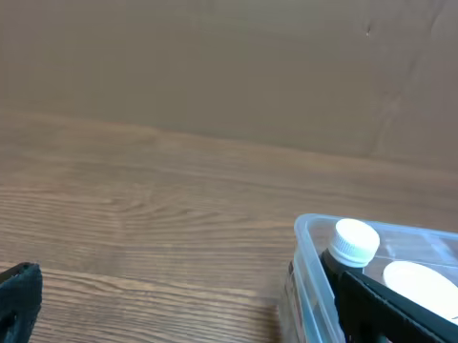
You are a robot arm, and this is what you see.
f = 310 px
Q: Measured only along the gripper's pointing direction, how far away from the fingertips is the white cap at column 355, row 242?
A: 9.5 centimetres in the pointing direction.
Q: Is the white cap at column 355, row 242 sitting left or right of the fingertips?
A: Right, I think.
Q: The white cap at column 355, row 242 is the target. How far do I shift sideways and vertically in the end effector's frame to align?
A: It's 11.3 centimetres right and 6.1 centimetres down.
